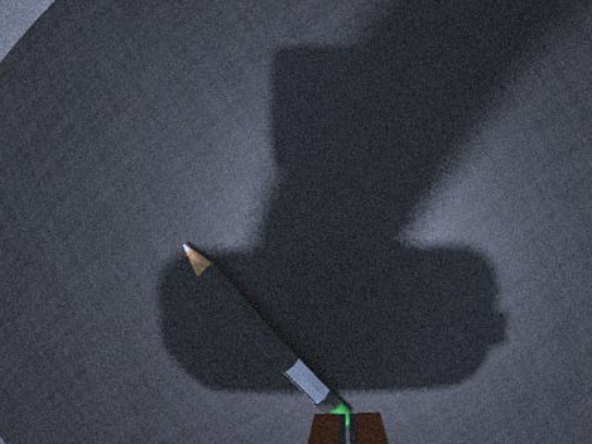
Input: Robot, how far are your fingertips from the pencil? Reply in plain English.
Output: The distance separating the pencil from the fingertips is 5.3 cm.
Input: Does reaching pixel <476, 367> mean moving the hand left or right? Reply in plain English.
Output: Compared with the jaws, pixel <476, 367> is off to the right.
Input: How far ahead of your fingertips is pixel <476, 367>, counting only the way the gripper faces? Reply in plain English.
Output: Ignoring sideways offset, pixel <476, 367> is ahead of the fingertips along the tool axis by 4.5 cm.
Input: How far must I push the gripper forward so the fingertips line up with pixel <147, 372>? Reply in plain English.
Output: In the gripper's forward direction, the gap from the tips to pixel <147, 372> measures 4.4 cm.
